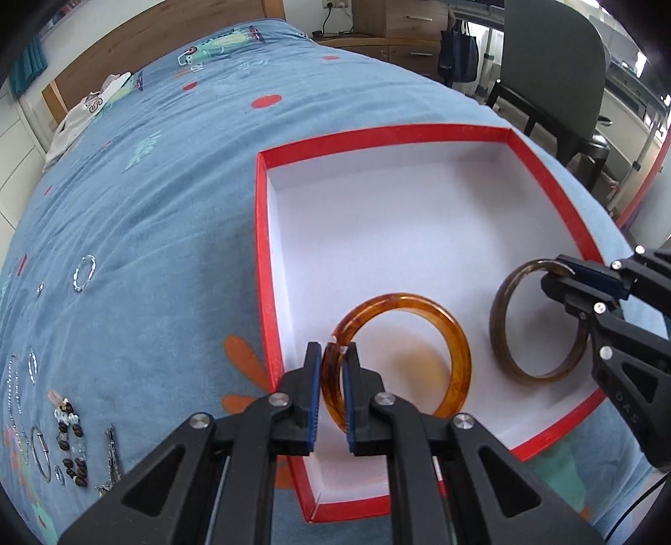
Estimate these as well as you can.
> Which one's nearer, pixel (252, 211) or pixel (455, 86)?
pixel (252, 211)
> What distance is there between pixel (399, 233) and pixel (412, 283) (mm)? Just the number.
35
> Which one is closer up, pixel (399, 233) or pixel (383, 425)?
pixel (383, 425)
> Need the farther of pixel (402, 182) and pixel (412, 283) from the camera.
pixel (402, 182)
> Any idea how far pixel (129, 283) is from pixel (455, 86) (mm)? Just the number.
1919
